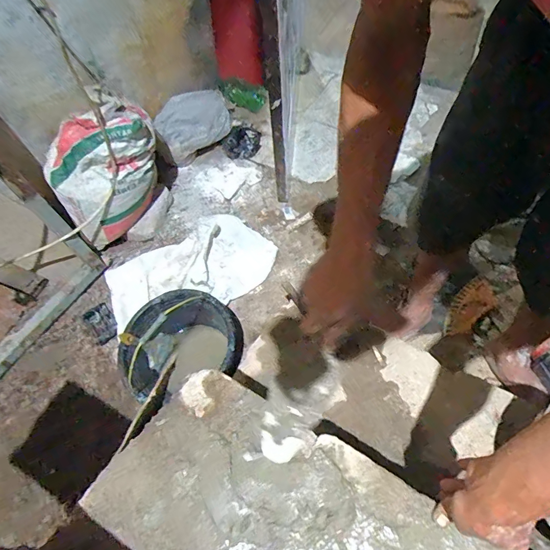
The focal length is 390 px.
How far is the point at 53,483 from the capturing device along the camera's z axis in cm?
100.7

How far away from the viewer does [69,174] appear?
41.27 inches

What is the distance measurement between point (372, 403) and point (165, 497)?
0.426 metres

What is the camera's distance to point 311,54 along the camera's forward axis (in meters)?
1.858

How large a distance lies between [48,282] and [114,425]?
508mm

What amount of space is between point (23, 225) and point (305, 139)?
0.987 m

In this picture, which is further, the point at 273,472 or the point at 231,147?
the point at 231,147

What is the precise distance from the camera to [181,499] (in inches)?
19.74

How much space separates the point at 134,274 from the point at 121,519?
84.9 cm

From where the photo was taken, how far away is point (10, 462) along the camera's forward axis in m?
1.025

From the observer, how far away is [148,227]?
51.58 inches

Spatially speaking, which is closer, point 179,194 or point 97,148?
point 97,148

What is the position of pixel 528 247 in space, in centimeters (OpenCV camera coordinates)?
(46.7, -5.1, 72.3)

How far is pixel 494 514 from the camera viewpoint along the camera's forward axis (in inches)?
14.12

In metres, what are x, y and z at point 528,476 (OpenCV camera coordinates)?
(0.209, 0.166, 0.324)

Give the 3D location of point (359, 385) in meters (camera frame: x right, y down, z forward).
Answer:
(0.170, 0.222, 0.789)

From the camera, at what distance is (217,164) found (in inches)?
57.22

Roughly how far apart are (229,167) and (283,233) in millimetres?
355

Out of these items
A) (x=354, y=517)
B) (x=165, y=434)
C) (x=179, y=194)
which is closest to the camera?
(x=354, y=517)

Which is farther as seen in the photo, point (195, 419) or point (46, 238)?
point (46, 238)

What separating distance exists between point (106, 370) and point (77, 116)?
703mm

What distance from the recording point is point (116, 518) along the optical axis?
19.39 inches

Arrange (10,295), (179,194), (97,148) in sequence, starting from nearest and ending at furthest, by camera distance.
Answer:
(97,148) → (10,295) → (179,194)
